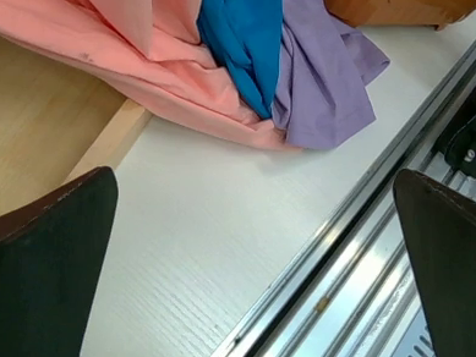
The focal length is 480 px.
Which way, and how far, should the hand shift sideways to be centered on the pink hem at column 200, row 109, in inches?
2.1 left
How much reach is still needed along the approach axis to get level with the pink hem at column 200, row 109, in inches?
7.1
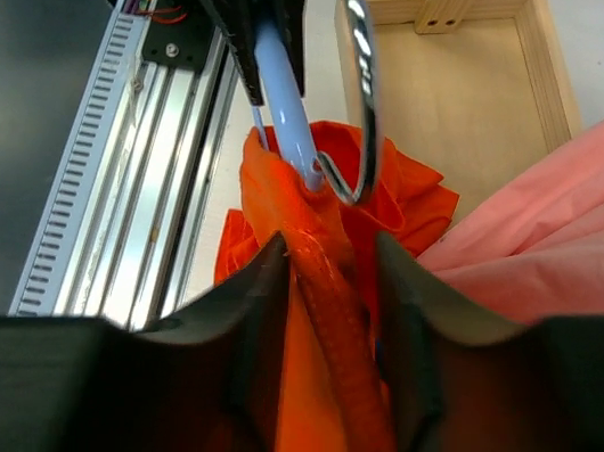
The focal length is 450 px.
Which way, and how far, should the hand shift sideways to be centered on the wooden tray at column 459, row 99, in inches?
5.6 right
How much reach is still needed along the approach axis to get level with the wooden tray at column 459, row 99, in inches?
12.8
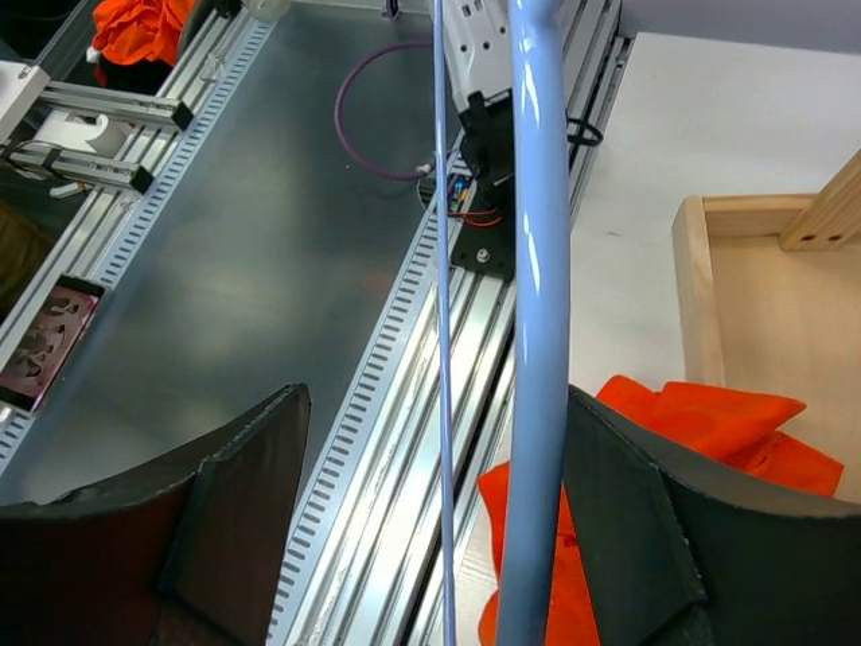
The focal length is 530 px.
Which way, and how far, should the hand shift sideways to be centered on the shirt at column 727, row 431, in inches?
7.8 right
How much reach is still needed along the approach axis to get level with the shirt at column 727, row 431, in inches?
3.6
